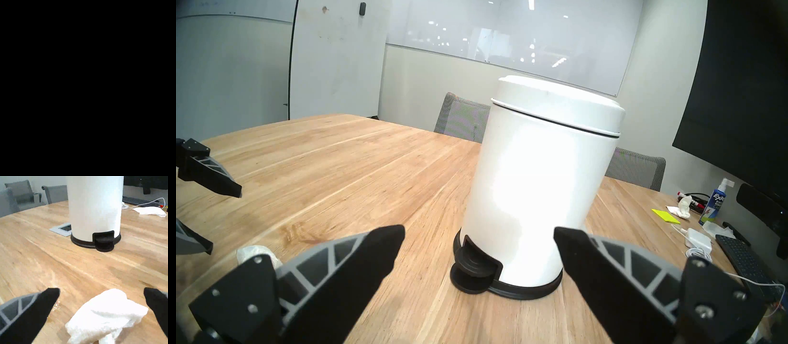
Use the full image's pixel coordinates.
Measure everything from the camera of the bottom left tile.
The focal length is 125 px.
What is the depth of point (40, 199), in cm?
216.6
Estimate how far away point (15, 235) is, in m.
0.477
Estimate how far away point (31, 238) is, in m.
0.449
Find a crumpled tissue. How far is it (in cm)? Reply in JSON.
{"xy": [105, 320], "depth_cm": 15.4}
